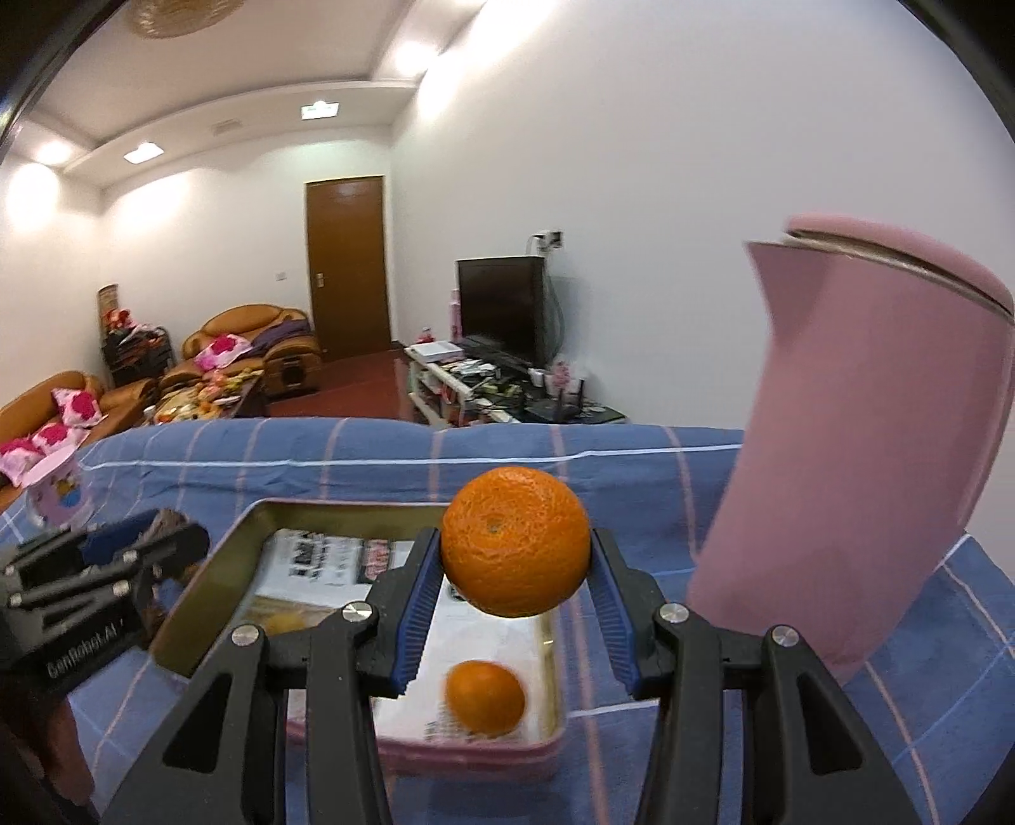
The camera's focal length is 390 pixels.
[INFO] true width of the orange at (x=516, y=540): 4 centimeters
